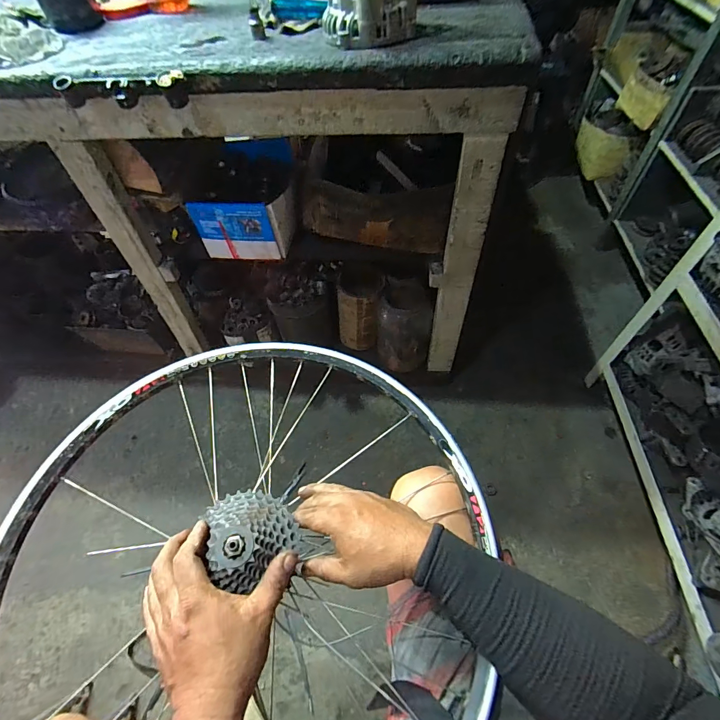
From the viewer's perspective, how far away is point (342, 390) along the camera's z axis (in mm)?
1191

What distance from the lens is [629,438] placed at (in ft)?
3.136

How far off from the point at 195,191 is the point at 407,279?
1.793 feet

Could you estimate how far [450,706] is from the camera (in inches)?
15.47

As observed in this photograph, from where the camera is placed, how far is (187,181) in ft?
2.753

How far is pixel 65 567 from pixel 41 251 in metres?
0.957

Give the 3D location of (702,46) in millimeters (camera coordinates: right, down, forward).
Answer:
(919, -839, 1021)

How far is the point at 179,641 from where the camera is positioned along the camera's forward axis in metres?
0.329

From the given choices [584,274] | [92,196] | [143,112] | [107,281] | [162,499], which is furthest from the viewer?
[584,274]

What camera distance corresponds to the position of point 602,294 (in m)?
1.461

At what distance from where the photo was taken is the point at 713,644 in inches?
25.12

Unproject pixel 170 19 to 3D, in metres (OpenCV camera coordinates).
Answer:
(-0.351, -0.630, 0.705)

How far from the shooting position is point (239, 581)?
14.95 inches

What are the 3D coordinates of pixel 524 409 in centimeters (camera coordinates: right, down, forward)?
(47.5, 14.2, 110.2)

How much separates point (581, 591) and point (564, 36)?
2.206m

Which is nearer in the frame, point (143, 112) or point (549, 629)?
point (549, 629)

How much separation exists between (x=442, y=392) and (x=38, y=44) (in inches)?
45.66

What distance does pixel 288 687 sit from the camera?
76.9 cm

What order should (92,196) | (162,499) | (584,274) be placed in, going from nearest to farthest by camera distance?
(92,196) → (162,499) → (584,274)

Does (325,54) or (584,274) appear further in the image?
(584,274)

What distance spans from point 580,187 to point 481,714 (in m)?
2.076

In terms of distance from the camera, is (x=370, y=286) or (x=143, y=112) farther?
(x=370, y=286)

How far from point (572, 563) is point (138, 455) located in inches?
46.25
